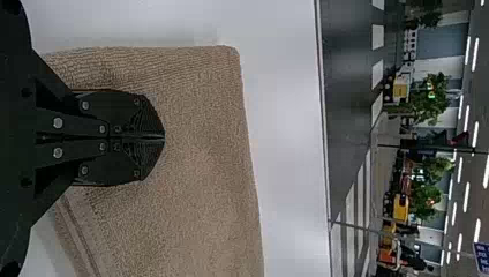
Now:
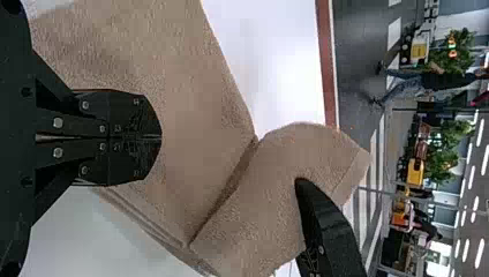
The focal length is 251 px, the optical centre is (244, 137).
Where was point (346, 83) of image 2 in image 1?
[334, 119]
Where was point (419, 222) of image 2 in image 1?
[406, 259]
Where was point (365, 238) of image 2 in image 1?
[353, 273]
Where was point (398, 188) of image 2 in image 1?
[384, 223]
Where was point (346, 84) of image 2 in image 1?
[334, 121]
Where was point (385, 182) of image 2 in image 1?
[372, 219]
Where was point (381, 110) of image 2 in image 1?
[366, 145]
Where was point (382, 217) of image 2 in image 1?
[369, 254]
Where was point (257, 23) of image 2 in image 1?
[268, 91]
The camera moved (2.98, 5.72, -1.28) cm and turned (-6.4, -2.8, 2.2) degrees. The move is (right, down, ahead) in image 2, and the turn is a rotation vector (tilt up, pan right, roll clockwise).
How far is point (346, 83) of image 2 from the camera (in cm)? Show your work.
In image 1: (334, 119)
Lens distortion: small
With the camera's turn undone = (334, 119) rotated by (6.4, 2.8, -2.2) degrees = (348, 86)
Parallax in y = 86 - 83 = 3 px, too small to triangulate
Depth by eye: about 360.0 cm
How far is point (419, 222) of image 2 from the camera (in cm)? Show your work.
In image 1: (406, 259)
Lens distortion: small
With the camera's turn undone = (406, 259) rotated by (6.4, 2.8, -2.2) degrees = (420, 223)
Parallax in x = 420 - 419 = 1 px, too small to triangulate
Depth by eye: about 827.7 cm
